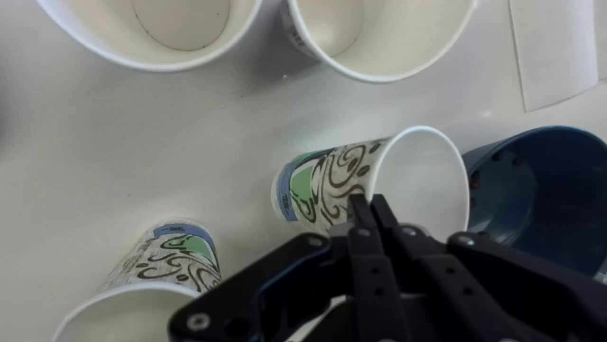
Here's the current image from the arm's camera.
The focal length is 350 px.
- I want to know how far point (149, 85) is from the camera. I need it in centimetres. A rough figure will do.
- 24 cm or so.
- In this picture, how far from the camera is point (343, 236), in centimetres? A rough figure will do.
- Maybe 13 cm.
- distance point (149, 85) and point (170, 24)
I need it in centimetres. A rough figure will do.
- Around 4 cm, point to point.
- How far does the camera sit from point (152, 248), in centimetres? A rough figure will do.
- I'd say 22 cm.
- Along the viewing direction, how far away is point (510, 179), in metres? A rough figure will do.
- Roughly 0.33 m from the viewpoint.
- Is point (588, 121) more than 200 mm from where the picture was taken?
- yes
